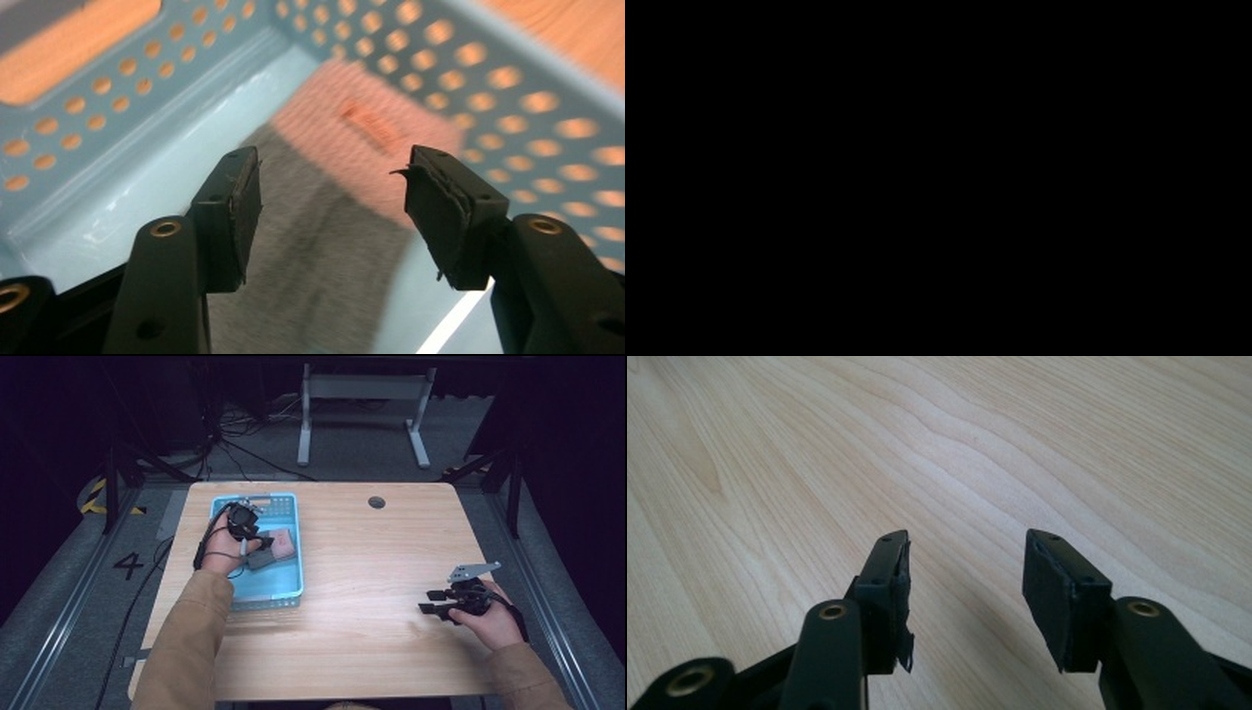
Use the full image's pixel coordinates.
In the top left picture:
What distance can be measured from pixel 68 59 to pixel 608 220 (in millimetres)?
301

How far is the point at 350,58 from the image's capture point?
17.7cm

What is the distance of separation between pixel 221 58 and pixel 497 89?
0.153 metres

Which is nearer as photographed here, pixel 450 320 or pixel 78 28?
pixel 450 320

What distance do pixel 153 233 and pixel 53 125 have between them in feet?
0.392

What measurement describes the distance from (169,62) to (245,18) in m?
0.052

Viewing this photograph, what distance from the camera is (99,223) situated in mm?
170

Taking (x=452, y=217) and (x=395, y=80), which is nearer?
(x=452, y=217)

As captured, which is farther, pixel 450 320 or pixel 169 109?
pixel 169 109

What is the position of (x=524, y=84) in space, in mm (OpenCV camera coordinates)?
(76, -33, 115)

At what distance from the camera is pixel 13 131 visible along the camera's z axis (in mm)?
137

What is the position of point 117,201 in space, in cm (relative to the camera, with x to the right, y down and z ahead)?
(-10.7, 1.3, 17.4)

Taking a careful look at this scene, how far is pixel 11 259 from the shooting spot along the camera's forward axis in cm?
15.7

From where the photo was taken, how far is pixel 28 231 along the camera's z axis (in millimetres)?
165

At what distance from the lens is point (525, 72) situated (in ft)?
0.366

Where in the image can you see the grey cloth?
(310, 273)

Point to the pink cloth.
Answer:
[354, 125]

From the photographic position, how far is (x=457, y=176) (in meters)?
0.085

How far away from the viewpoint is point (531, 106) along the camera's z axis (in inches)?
4.66
